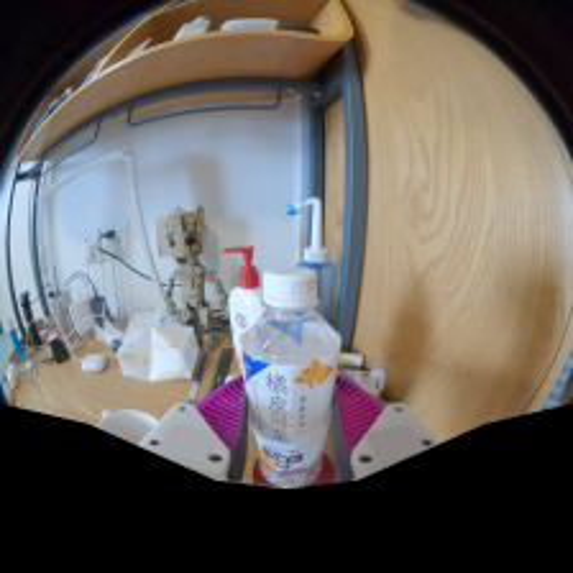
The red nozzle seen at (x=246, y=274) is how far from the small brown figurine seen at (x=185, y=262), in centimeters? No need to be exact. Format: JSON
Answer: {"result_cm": 13}
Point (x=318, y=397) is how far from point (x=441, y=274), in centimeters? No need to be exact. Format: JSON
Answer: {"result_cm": 17}
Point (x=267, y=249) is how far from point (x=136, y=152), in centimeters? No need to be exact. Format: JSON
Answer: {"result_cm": 40}
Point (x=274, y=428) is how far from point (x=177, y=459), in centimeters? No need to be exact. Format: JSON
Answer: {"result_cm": 6}
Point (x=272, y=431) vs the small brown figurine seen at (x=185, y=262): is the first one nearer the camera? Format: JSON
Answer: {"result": true}
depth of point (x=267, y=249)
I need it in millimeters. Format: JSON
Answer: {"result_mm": 497}
